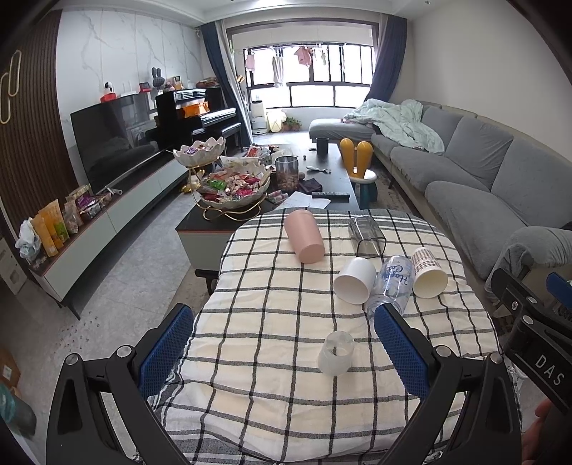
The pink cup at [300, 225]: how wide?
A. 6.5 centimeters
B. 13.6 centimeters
A
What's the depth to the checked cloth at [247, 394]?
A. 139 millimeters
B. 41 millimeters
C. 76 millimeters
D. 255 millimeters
D
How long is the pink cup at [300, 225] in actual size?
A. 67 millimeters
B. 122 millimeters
B
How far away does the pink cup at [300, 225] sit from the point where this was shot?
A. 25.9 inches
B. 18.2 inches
B
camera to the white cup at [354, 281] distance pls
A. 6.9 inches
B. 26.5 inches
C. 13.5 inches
C
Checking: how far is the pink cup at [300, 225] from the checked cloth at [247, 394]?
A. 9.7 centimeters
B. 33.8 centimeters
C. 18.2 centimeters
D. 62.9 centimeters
B
